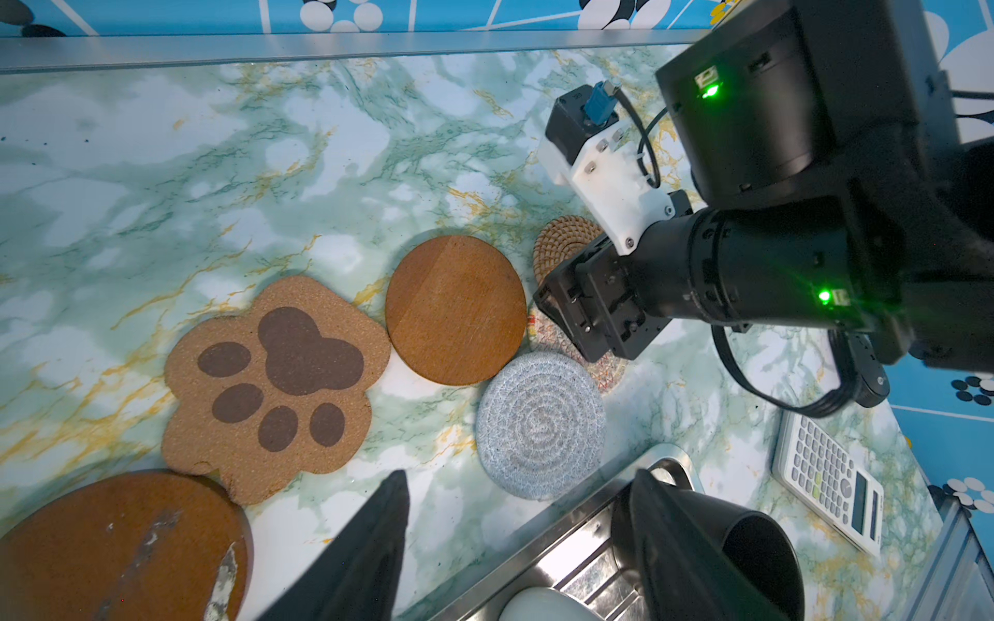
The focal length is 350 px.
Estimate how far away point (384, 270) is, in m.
0.263
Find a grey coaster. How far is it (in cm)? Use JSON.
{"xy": [540, 415], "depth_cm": 28.7}
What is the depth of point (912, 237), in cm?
10.7
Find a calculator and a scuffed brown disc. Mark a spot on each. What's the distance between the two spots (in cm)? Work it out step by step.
Calculator: pixel (816, 469), depth ≈ 37.8 cm
Scuffed brown disc: pixel (457, 313), depth ≈ 26.7 cm
Difference in the image plane ≈ 40.6 cm
Depth difference = 37.8 - 26.7 = 11.1 cm
Straight-line distance = √(difference in the image plane² + depth difference²) = √(40.6² + 11.1²) = 42.1 cm
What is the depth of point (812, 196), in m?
0.121
